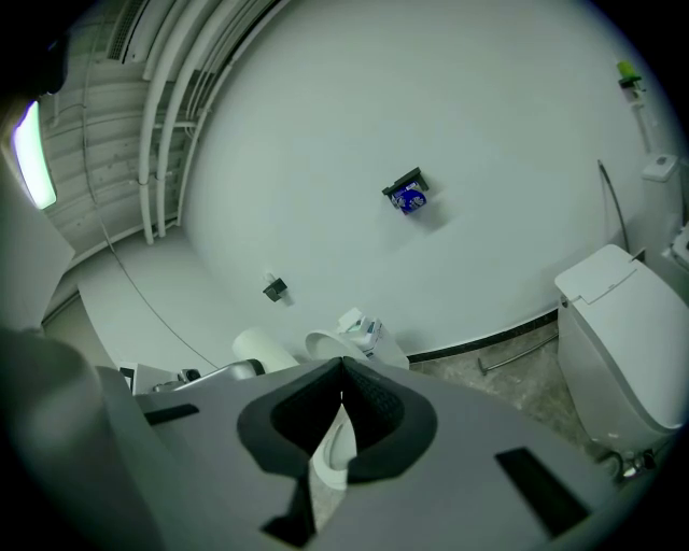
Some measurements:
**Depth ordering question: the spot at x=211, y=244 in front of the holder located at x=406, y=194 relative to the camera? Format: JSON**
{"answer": false}

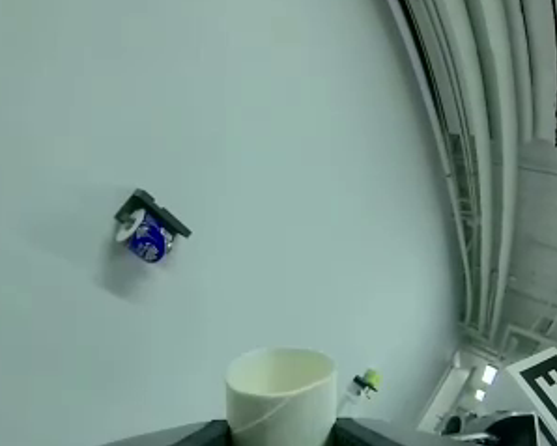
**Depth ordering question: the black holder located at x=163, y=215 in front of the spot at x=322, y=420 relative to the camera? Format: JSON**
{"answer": false}

